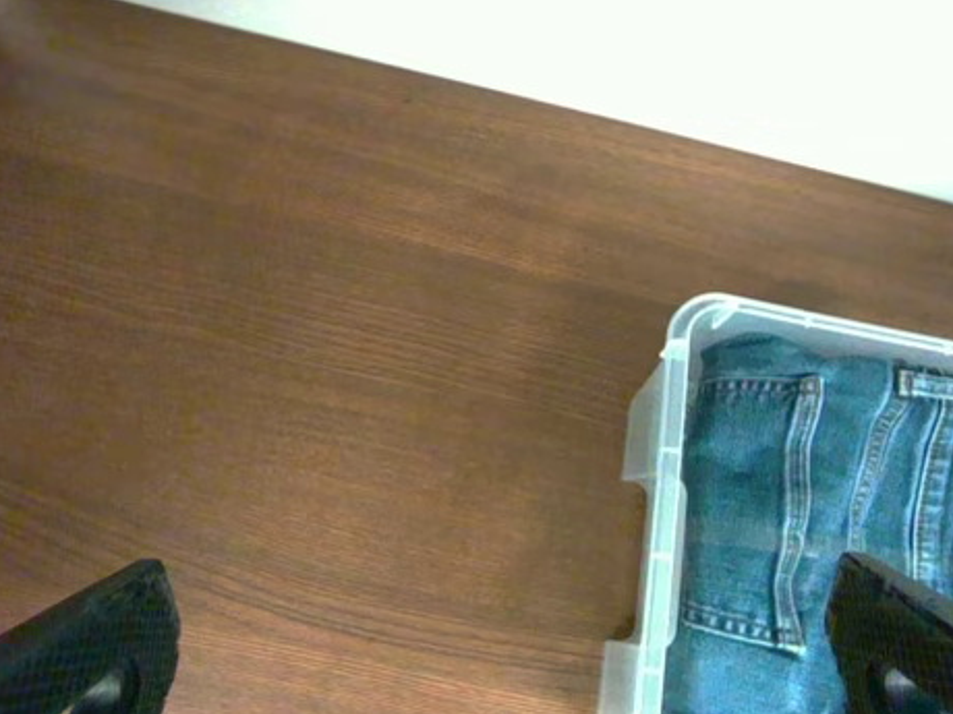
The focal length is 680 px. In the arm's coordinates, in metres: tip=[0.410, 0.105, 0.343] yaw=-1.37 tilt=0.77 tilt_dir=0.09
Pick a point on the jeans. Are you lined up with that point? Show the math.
Jeans: pixel (817, 501)
Going straight down, the gripper lands at: (445, 576)
Gap right in the image ≈ 0.192 m
Gap up in the image ≈ 0.039 m
Image right, in the arm's axes = (cos(yaw), sin(yaw)) = (cos(-1.37), sin(-1.37)) = (0.199, -0.980)
Image up, in the arm's axes = (-sin(yaw), cos(yaw)) = (0.980, 0.199)
Move = gap right * image right + gap up * image up = 0.192 * (0.199, -0.980) + 0.039 * (0.980, 0.199) = (0.076, -0.180) m
New position = tip + move = (0.410, 0.105) + (0.076, -0.180) = (0.486, -0.075) m
Length of the move = sqrt(0.076^2 + (-0.180)^2) = 0.195 m
Lined up (within 0.02 m)? 0.195 >= 0.02, so no
